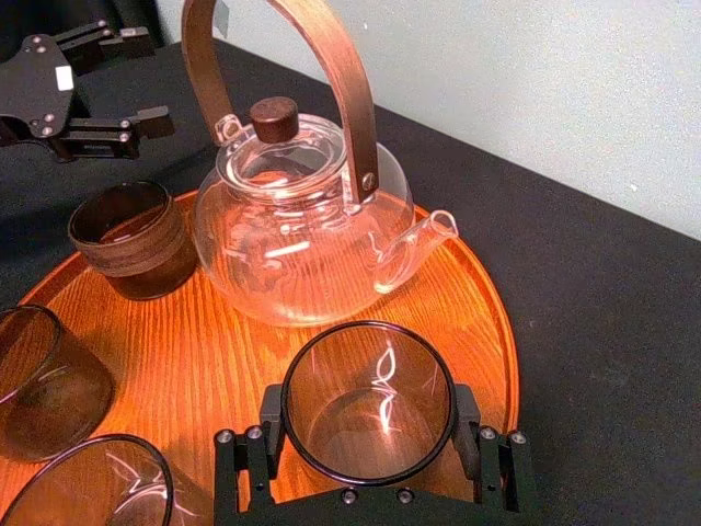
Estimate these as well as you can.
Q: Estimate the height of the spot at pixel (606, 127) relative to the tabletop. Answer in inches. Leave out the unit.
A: 2.0
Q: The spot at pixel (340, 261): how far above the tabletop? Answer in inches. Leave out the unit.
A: 2.3
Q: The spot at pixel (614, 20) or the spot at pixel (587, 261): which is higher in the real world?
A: spot at pixel (614, 20)
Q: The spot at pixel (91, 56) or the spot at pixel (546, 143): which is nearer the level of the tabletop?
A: spot at pixel (546, 143)
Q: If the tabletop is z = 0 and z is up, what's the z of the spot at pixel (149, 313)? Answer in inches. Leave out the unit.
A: 0.0
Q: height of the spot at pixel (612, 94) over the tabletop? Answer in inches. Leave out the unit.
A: 2.9
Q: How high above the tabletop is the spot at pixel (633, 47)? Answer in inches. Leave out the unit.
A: 4.2
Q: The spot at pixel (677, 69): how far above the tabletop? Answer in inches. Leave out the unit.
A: 3.9
